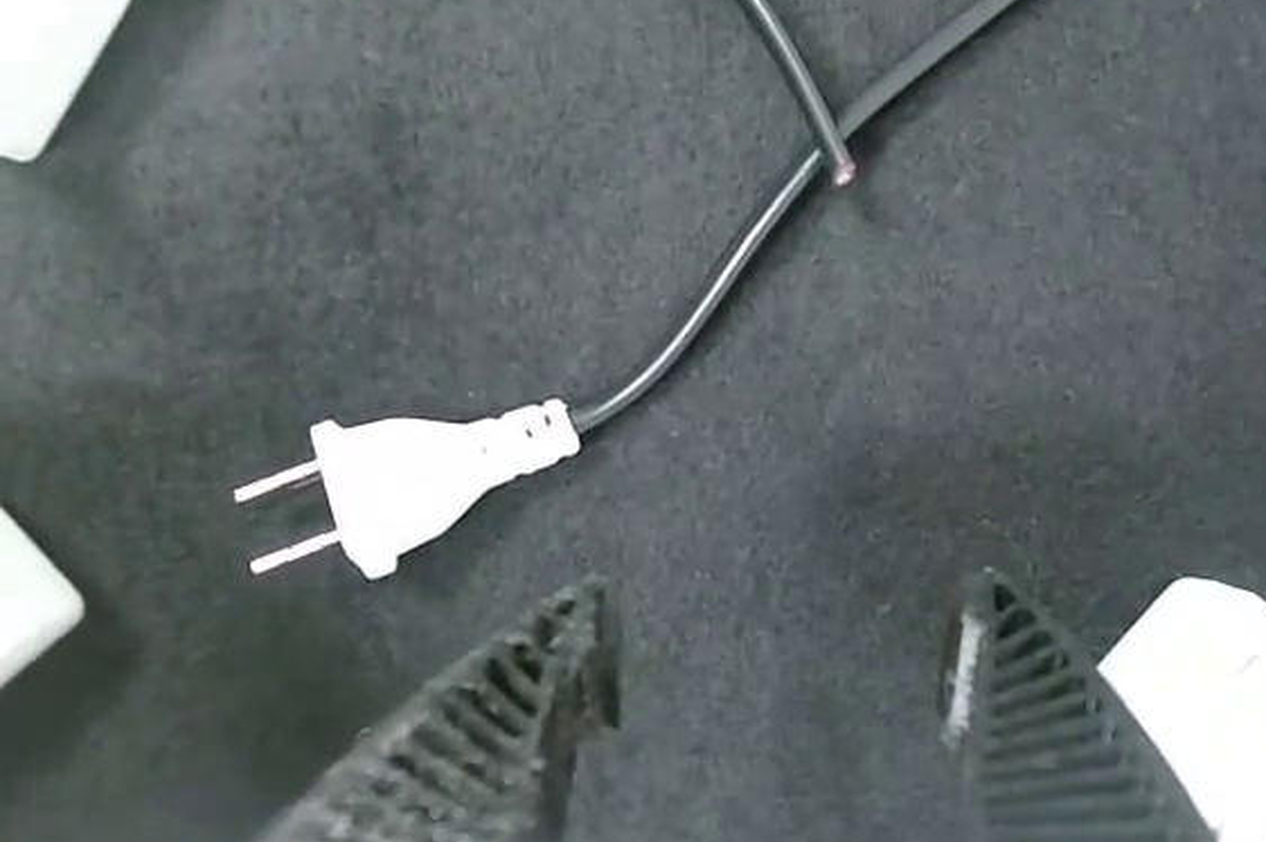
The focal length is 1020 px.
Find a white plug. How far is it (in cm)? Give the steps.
Location: (402, 476)
Edges: (403, 419), (414, 545)
Span in pixels = √((414 − 403)² + (545 − 419)²) = 126 px
Real span ≈ 2.0 cm
Depth = focal length × real span / span in pixels = 1020 × 2.0 / 126 = 16.2 cm
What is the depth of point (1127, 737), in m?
0.10
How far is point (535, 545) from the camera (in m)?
0.16
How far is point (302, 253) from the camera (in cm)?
16.7
